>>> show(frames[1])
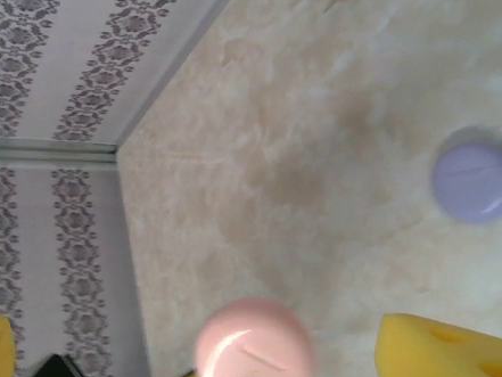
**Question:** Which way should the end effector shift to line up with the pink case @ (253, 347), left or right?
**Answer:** right

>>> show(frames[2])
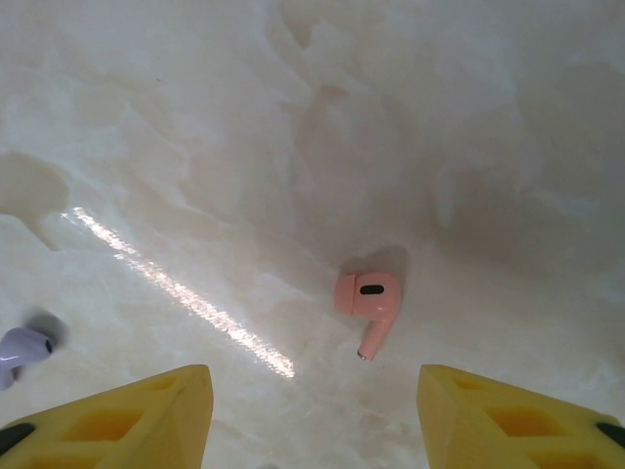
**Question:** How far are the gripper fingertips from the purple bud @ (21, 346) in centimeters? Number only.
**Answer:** 11.5

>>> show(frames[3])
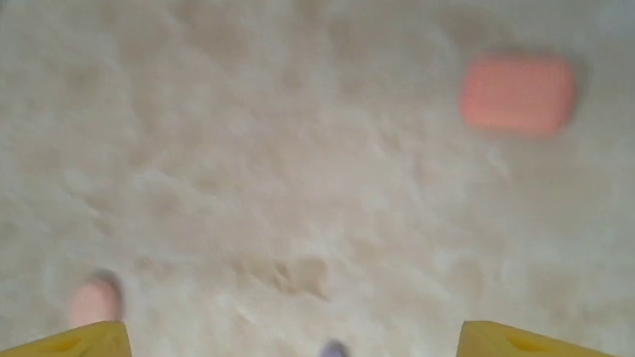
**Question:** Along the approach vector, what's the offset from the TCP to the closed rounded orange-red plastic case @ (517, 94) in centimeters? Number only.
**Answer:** 18.7

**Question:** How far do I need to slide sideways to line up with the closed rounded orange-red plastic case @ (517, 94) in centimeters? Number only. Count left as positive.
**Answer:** -12.7

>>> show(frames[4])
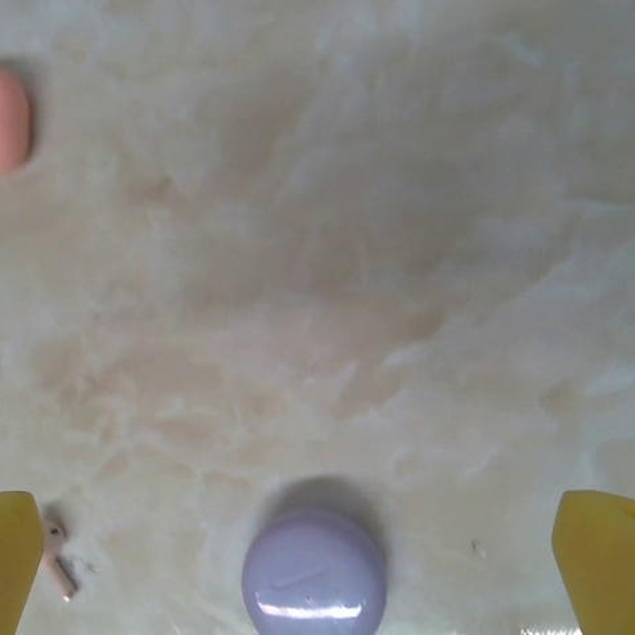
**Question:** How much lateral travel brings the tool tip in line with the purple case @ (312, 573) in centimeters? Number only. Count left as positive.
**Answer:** -0.5

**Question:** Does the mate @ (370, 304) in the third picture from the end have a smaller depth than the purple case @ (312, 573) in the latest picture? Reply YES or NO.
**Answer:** YES

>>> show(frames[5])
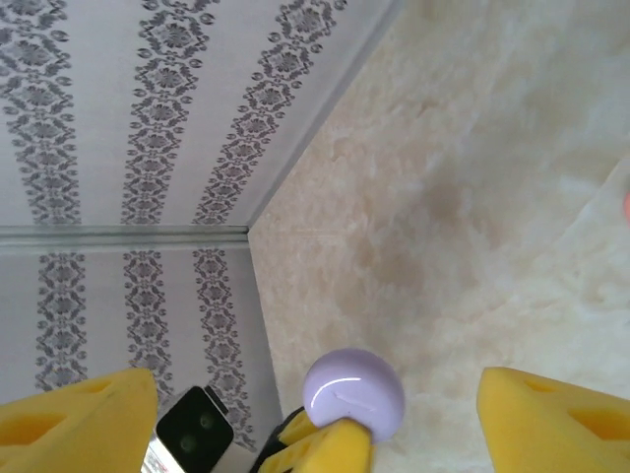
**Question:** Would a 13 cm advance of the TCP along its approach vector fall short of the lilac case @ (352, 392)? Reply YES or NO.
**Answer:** NO

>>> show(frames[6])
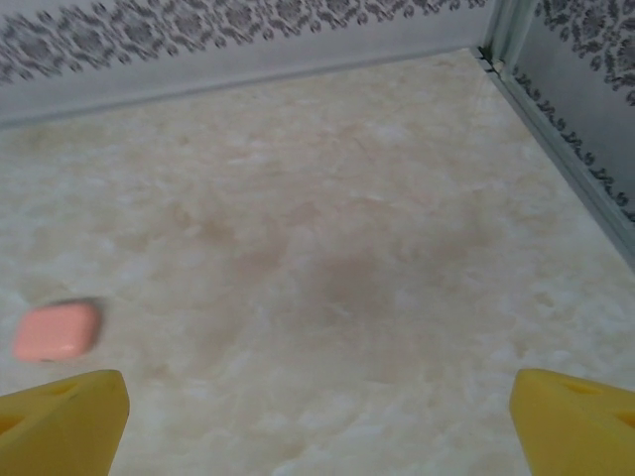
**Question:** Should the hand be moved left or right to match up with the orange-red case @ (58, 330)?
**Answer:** left

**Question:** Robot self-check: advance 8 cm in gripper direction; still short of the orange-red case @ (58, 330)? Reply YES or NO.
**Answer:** YES

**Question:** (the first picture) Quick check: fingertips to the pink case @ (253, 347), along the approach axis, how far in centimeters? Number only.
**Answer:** 5.8

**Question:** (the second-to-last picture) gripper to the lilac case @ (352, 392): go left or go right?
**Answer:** right

